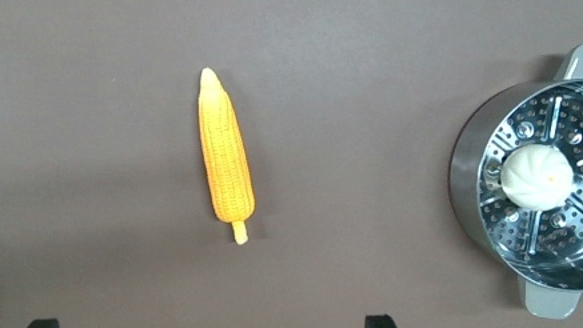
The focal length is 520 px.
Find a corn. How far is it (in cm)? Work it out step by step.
Location: (228, 179)
Opposite edges: (207, 68), (242, 243)
Apparent span = √((242 - 207)² + (243 - 68)²) = 178 px
Actual span ≈ 21.1 cm
Distance = focal length × actual span / apparent span = 520 × 21.1 / 178 = 61.6 cm
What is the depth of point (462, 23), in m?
0.61
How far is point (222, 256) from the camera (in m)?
0.64
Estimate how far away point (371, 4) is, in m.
0.61
